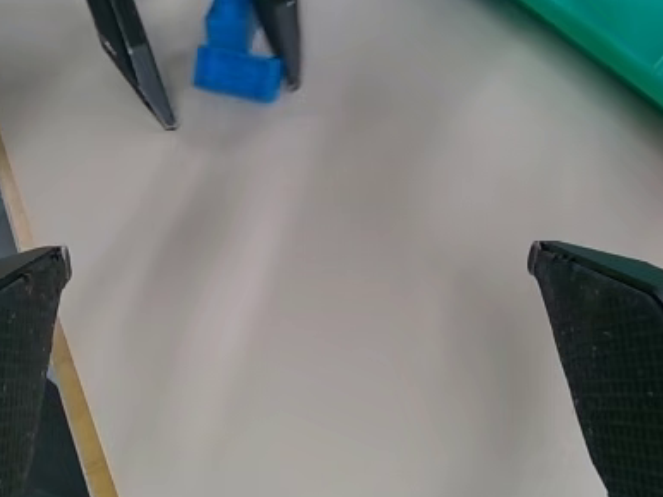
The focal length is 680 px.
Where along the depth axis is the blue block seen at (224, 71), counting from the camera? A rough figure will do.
The blue block seen at (224, 71) sits about 25 centimetres away.

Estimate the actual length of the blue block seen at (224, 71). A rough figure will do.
Somewhere around 3 centimetres.

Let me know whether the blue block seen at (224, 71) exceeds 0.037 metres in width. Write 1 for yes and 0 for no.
0

